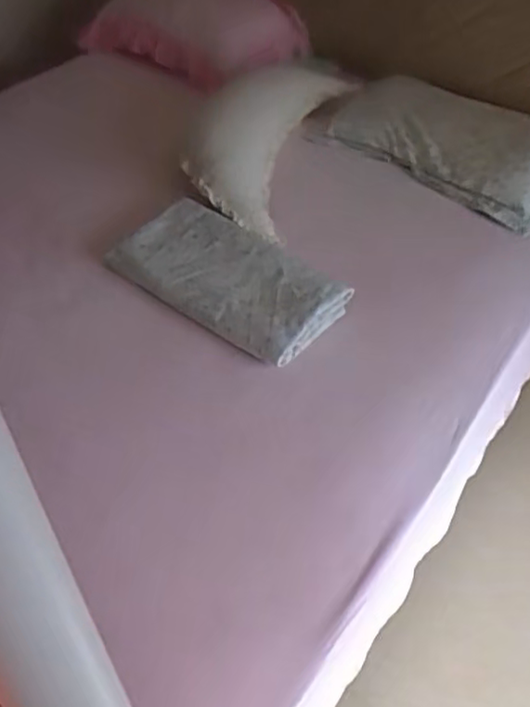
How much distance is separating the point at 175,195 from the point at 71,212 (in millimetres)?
367

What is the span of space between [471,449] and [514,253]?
584 mm

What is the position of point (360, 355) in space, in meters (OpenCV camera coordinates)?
(0.222, 0.005, 1.472)

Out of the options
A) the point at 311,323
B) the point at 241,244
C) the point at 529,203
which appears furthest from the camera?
the point at 529,203

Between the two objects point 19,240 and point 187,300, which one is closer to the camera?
point 187,300

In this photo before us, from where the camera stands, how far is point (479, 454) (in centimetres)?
139.8

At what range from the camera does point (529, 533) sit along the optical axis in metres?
1.545

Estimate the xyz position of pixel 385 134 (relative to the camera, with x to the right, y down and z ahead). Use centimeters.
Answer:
(33.1, -60.1, 174.6)

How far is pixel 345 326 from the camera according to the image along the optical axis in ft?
4.875

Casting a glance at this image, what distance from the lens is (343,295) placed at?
4.549 feet

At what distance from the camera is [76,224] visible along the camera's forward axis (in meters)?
1.815

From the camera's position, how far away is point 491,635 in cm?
137.6

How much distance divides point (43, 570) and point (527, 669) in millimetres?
1482

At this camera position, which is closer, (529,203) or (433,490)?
(433,490)

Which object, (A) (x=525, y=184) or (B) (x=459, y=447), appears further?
(A) (x=525, y=184)

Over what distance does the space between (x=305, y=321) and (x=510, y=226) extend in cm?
73.0

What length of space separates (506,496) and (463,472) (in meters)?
0.352

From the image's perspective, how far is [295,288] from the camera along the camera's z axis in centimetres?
133.8

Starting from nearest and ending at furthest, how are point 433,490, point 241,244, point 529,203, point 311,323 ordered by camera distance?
point 433,490
point 311,323
point 241,244
point 529,203

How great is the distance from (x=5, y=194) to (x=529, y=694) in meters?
1.836

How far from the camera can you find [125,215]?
1.799 meters

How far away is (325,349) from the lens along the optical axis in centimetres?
146.6

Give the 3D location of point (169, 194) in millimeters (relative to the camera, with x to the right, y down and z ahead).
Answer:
(-256, -426, 1688)
